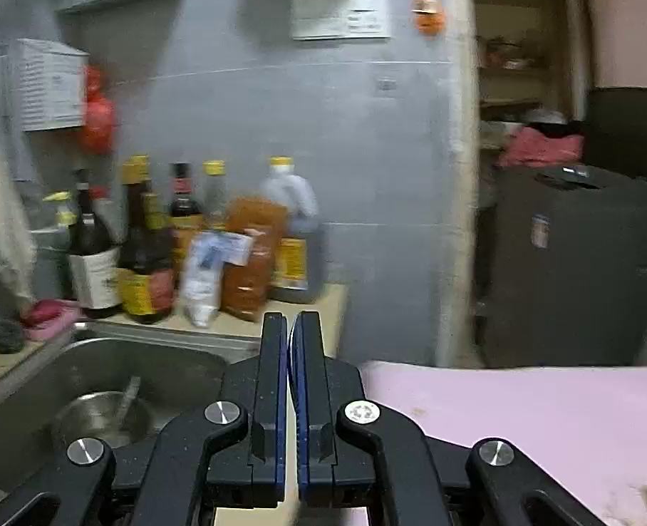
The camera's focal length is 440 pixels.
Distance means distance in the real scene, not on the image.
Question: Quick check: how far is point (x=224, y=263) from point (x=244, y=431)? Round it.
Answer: 0.66 m.

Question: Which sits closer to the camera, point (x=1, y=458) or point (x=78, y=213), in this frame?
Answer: Point (x=1, y=458).

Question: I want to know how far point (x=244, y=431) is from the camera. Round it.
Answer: 0.08 m.

